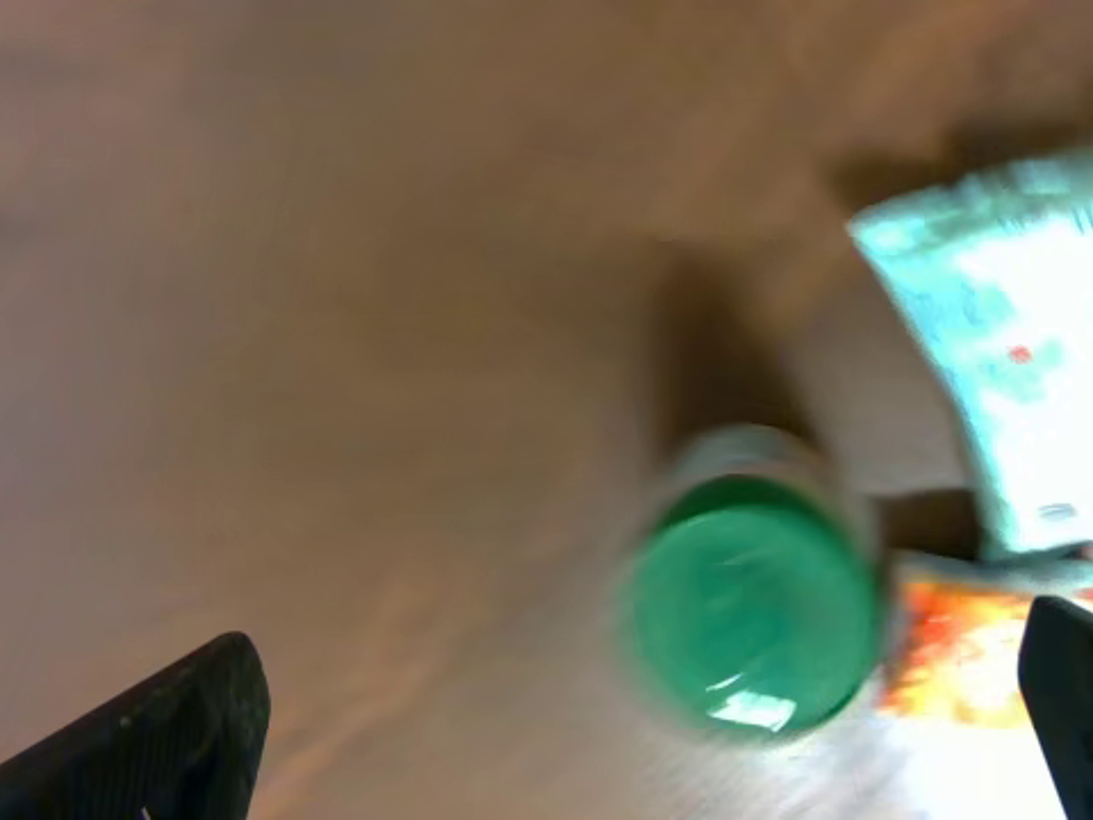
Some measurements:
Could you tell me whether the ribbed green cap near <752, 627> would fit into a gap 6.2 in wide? yes
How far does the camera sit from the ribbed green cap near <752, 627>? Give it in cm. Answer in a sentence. From the lens, the ribbed green cap near <752, 627> is about 18.9 cm away.
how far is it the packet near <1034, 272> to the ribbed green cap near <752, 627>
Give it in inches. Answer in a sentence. Going straight from the packet near <1034, 272> to the ribbed green cap near <752, 627> covers 4.8 in.
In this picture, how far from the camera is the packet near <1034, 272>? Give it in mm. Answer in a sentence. The depth of the packet near <1034, 272> is 201 mm.
